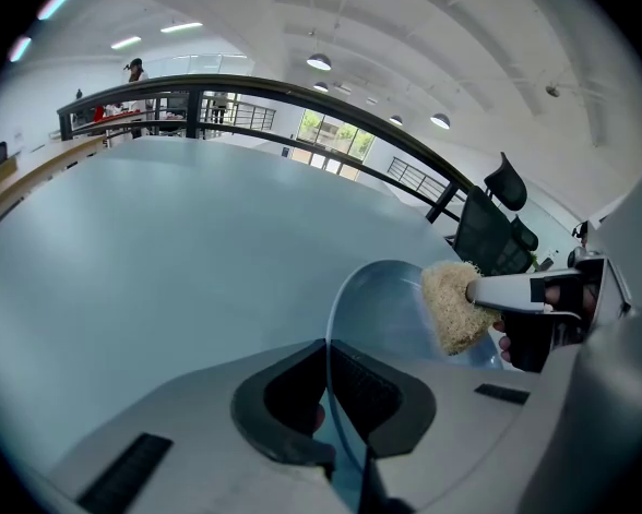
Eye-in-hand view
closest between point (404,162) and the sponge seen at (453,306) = sponge seen at (453,306)
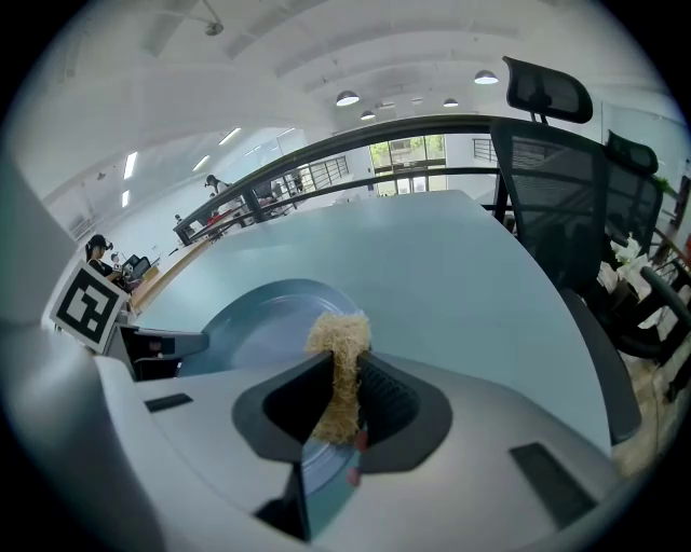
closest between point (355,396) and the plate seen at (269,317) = point (355,396)
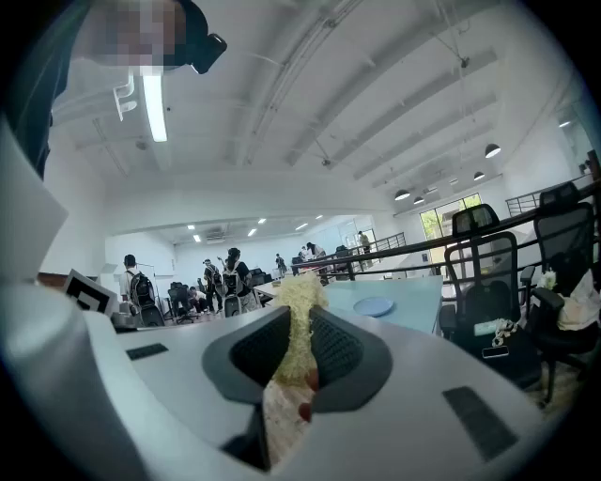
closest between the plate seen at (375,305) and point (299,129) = plate seen at (375,305)
